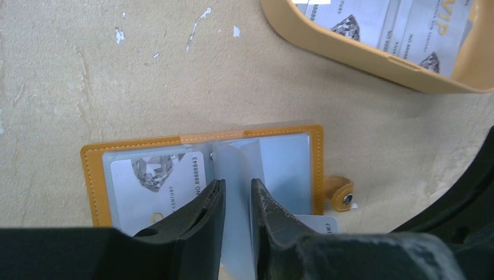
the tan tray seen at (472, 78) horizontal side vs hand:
right
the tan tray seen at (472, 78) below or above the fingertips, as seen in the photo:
above
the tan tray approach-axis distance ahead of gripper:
84 mm
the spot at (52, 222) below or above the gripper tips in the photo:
below
